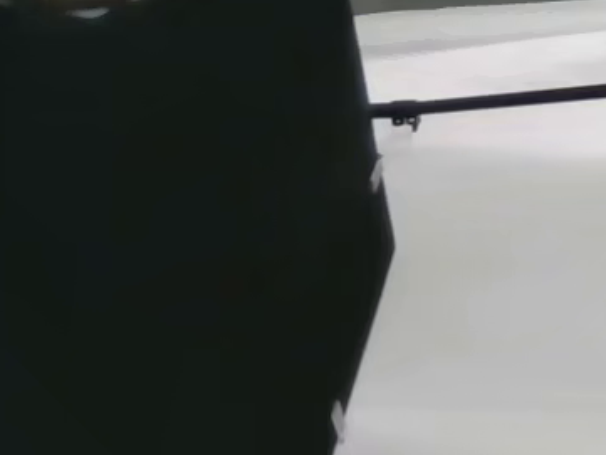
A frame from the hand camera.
<question>How far does the camera sit from the spot at <556, 282> in meters? Roughly is fine.</question>
<answer>About 1.04 m.</answer>
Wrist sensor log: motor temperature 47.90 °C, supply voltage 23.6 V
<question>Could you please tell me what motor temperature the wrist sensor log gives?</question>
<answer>The motor temperature is 47.90 °C.</answer>
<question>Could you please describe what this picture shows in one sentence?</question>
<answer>A large, very dark shape fills the left side of the view, with a thin dark rod extending from its edge to the right across a pale, whitish background.</answer>
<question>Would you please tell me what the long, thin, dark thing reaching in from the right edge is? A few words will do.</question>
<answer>A dark rod or bar</answer>
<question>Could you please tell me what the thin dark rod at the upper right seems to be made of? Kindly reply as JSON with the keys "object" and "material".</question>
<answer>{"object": "thin dark rod", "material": "possibly metal or plastic"}</answer>
<question>Which is nearer to the camera, would you say: the spot at <556, 350> or the spot at pixel <601, 172>?</question>
<answer>The spot at <556, 350>.</answer>
